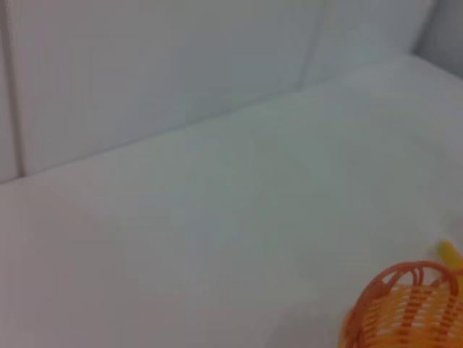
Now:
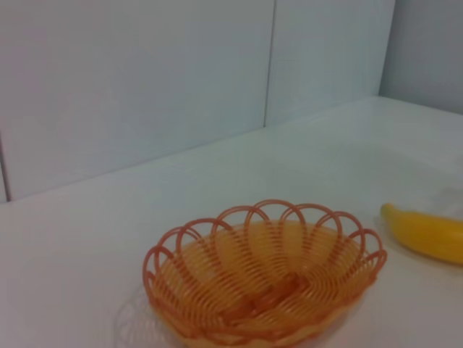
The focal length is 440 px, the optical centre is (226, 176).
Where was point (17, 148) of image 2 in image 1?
[35, 118]
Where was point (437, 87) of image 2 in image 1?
out of view
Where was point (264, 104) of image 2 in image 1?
[307, 64]
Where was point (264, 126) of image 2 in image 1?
[300, 88]
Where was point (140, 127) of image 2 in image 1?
[175, 92]
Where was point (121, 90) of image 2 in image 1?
[163, 51]
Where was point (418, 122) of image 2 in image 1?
[459, 104]
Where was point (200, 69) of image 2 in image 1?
[252, 26]
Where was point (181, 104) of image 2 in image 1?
[224, 65]
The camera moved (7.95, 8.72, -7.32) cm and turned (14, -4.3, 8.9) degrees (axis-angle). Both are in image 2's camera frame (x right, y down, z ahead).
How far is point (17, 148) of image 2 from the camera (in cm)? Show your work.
In image 1: (35, 118)
Lens distortion: small
Without the rotation = (35, 118) rotated by (-14, 4.3, -8.9) degrees = (74, 253)
Parallax in y = 253 - 148 = 105 px
Pixels from centre = 253 - 176 = 77 px
Depth = (focal length × move down - pixels from centre × move ahead) / parallax = (440 × 8.72 - 77 × (-7.32)) / 105 = (3836.8 - (-563.64)) / 105 = 4400.44 / 105 = 41.9 cm
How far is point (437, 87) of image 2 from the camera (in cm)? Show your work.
In image 1: out of view, so can't triangulate
Estimated depth ≈ 83.1 cm
